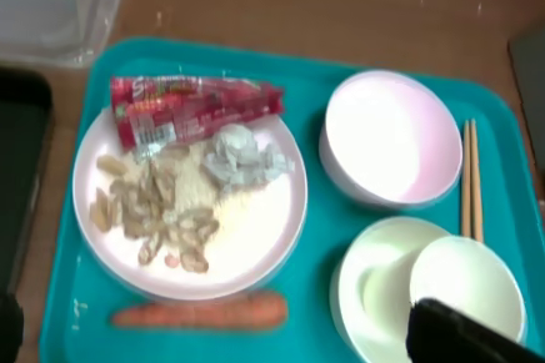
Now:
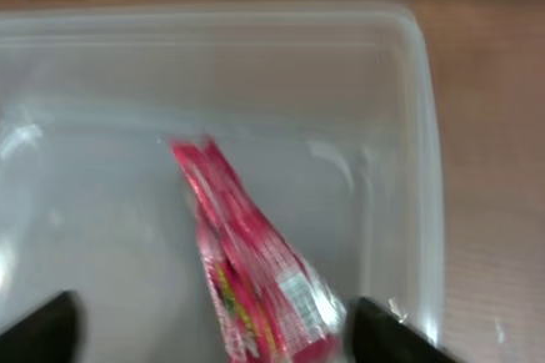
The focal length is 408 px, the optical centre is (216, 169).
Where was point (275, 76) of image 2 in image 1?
out of view
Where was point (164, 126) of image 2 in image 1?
out of view
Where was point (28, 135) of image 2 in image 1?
out of view
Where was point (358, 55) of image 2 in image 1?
out of view
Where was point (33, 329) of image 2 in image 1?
on the gripper
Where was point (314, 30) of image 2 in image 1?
out of view
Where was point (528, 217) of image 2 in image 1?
out of view
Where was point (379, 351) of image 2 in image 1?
on the gripper
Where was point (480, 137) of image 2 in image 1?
out of view
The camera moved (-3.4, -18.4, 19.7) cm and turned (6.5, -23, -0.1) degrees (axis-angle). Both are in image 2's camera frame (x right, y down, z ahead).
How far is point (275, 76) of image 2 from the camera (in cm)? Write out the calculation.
Match in image 1: out of view, so can't triangulate
Estimated depth ≈ 22.7 cm
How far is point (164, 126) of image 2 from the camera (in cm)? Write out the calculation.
Match in image 1: out of view, so can't triangulate
Estimated depth ≈ 30.3 cm
